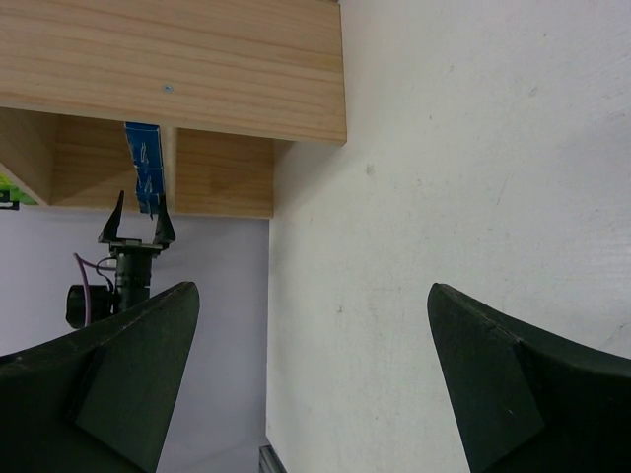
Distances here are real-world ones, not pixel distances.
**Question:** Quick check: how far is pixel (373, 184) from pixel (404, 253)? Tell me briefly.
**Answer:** About 9.5 cm apart.

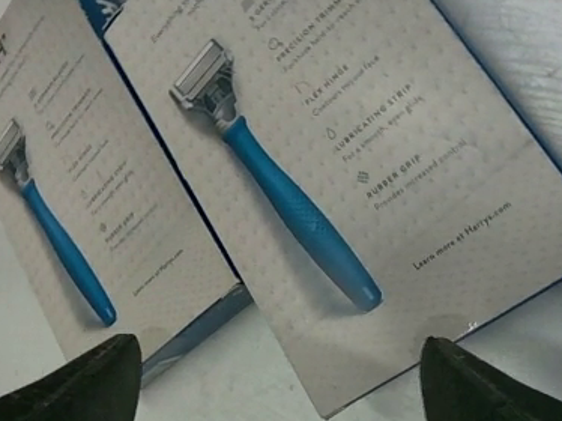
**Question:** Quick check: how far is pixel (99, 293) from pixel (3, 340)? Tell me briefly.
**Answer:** About 14.1 cm apart.

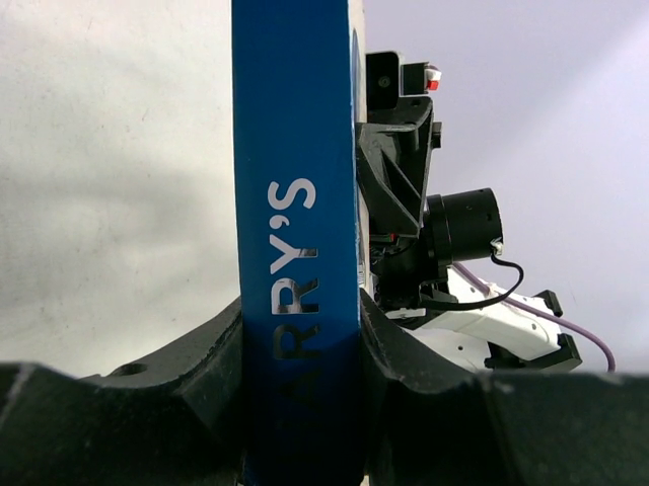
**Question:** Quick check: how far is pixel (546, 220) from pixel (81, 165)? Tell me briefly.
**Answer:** About 78.6 cm apart.

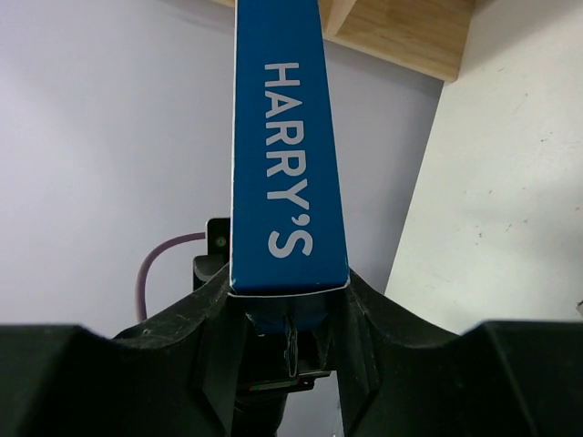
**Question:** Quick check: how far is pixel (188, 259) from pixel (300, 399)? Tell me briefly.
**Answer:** About 32.3 cm apart.

